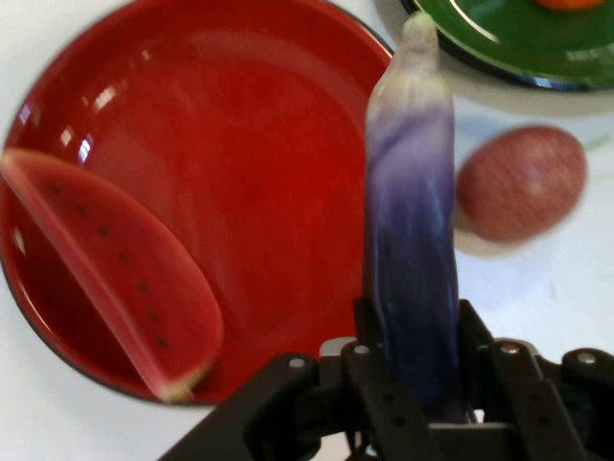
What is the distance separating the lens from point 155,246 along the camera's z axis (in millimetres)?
300

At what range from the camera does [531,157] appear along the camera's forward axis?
0.937ft

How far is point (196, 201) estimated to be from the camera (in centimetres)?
34.8

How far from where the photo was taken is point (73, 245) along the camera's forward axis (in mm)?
268

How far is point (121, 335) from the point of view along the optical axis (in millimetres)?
257

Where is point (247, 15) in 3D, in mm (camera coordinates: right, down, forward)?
(-36, -127, 345)

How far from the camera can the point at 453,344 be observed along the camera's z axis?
6.35 inches

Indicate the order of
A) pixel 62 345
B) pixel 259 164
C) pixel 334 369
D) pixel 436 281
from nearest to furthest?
1. pixel 334 369
2. pixel 436 281
3. pixel 62 345
4. pixel 259 164

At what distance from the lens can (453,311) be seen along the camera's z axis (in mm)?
162

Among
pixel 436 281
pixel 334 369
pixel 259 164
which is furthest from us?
pixel 259 164

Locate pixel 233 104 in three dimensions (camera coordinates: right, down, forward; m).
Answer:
(-0.045, -0.077, 0.358)

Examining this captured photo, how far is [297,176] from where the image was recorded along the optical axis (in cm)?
34.5

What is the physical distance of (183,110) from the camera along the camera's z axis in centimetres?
36.0

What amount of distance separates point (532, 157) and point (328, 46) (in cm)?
13.1

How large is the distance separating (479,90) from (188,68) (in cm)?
17.7

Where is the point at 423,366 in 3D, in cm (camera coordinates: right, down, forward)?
(3.2, 3.8, 16.2)

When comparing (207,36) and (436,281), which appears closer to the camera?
(436,281)

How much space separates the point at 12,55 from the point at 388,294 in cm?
33.4

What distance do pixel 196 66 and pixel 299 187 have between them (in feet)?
0.336

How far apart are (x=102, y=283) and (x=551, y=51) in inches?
10.94

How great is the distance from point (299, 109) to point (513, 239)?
0.145 meters

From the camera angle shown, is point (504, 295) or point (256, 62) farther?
point (256, 62)
